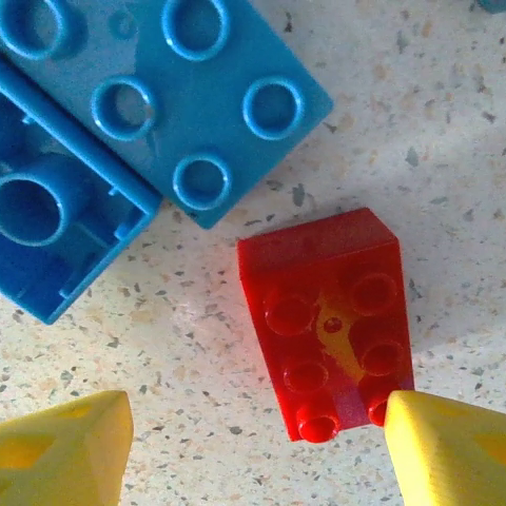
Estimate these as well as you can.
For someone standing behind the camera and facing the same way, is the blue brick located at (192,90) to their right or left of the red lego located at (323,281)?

Left

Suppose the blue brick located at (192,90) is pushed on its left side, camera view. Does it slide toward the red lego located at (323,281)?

Yes

